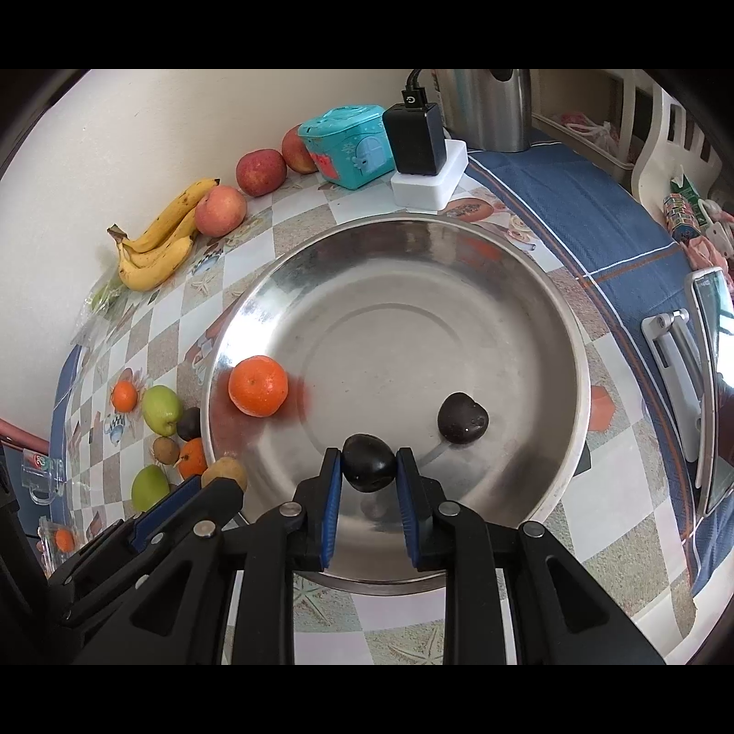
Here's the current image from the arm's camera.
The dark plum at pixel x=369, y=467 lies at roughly 4 in from the camera.
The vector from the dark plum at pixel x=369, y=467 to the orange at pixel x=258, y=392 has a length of 4 in.
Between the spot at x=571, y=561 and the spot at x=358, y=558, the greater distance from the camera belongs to the spot at x=358, y=558.
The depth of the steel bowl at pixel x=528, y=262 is 5 in.
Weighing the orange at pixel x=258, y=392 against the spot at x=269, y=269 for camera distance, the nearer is the orange at pixel x=258, y=392.
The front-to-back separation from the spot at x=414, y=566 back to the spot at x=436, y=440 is 3 in.
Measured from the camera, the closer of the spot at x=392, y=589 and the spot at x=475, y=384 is the spot at x=392, y=589.
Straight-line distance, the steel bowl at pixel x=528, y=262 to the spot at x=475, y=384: 3 in.
